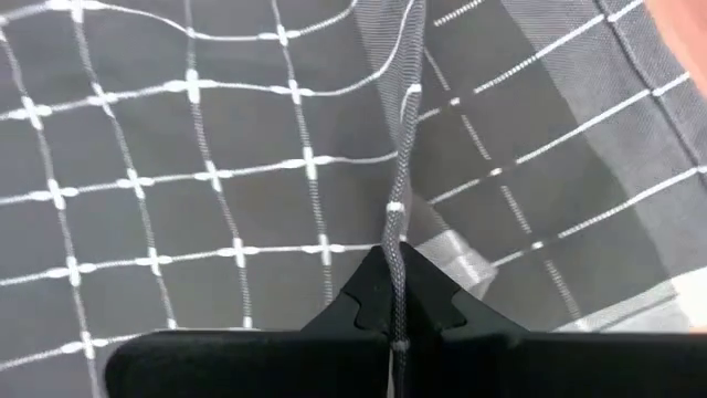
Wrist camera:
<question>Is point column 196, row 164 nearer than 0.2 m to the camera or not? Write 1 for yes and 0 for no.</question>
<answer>1</answer>
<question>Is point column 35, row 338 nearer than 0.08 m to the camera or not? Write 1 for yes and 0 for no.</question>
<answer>0</answer>
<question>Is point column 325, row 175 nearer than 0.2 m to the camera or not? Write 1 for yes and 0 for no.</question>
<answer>1</answer>
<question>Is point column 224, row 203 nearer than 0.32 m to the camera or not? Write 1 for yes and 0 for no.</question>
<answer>1</answer>
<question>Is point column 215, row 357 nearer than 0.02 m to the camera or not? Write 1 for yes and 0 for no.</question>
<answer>0</answer>
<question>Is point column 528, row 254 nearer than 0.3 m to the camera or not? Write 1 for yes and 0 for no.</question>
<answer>1</answer>
